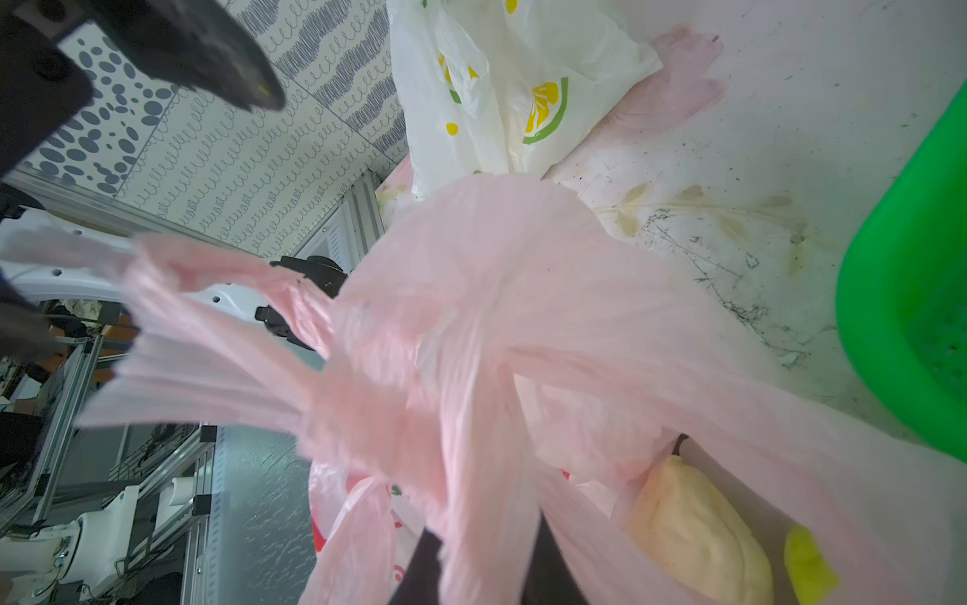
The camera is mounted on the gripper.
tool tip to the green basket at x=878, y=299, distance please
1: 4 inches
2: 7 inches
2: 7 inches
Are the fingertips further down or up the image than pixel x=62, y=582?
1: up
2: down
1: up
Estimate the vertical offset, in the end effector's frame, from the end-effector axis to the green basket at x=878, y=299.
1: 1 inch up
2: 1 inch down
1: 1 inch up
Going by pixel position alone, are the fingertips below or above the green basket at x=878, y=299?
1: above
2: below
2: below
